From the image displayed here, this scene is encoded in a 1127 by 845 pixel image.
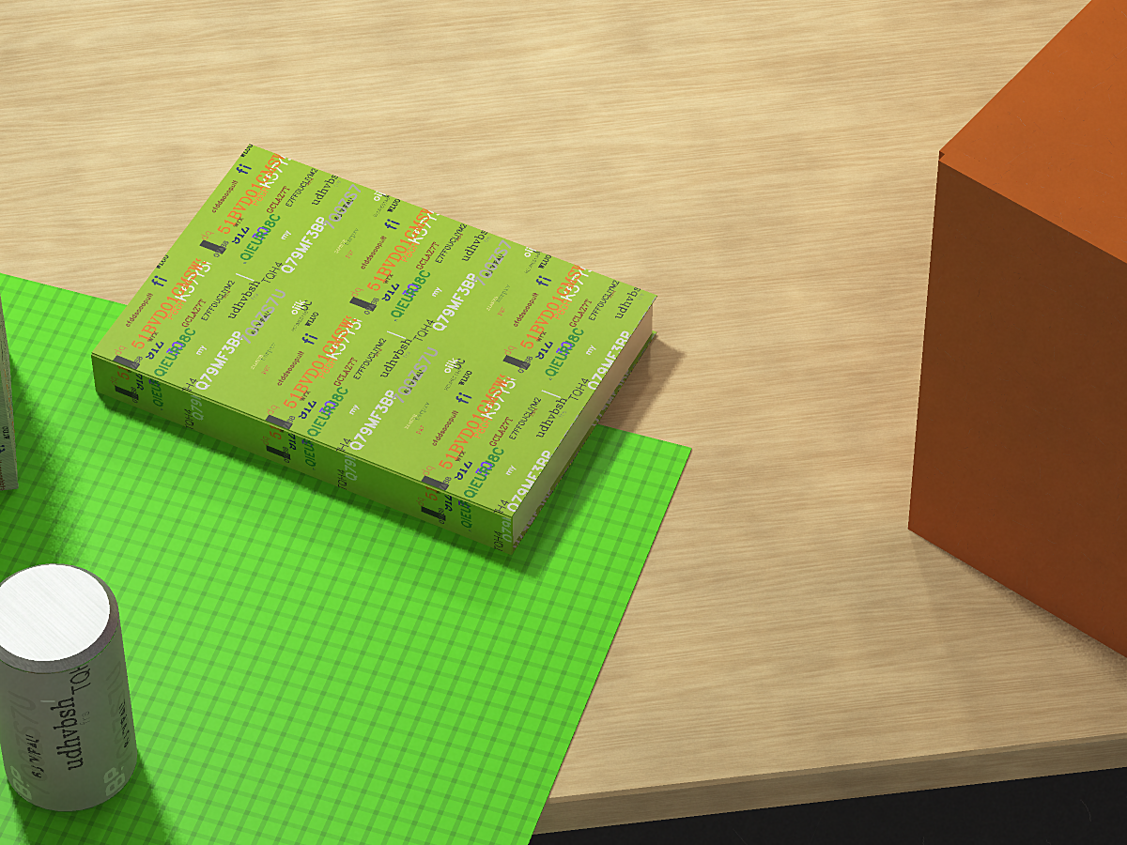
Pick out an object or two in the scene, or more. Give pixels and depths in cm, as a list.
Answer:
- can [64, 689]: 215.4 cm

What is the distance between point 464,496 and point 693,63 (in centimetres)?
36.5

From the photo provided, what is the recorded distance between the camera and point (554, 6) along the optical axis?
2.60 meters

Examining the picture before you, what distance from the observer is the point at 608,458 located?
2.38 meters

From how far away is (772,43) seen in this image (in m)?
2.58

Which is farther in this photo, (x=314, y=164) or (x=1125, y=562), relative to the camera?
(x=314, y=164)

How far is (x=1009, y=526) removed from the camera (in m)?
2.29

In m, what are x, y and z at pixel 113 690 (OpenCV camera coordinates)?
(-0.217, 0.129, 2.180)

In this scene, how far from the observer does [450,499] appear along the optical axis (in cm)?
232.7

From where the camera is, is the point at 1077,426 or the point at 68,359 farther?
the point at 68,359

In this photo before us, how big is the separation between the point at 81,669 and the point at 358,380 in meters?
0.29

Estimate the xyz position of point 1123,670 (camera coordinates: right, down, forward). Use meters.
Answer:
(0.283, 0.125, 2.288)

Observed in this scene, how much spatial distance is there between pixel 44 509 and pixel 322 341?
0.561 ft

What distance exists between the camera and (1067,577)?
2283 millimetres

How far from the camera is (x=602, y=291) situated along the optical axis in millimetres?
2413

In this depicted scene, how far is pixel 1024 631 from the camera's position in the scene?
7.561 ft

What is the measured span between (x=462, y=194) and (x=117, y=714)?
436mm
